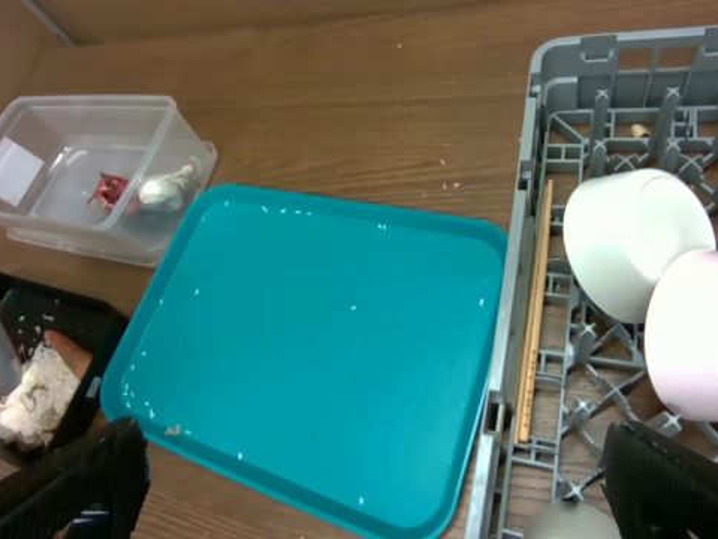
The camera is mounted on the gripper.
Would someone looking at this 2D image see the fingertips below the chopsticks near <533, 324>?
yes
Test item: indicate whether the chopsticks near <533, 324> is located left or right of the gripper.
right
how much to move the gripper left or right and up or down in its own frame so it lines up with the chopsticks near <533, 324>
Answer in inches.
right 5.3 in / down 5.8 in
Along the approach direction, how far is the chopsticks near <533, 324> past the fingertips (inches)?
approx. 11.4 in
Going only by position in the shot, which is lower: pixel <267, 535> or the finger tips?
pixel <267, 535>
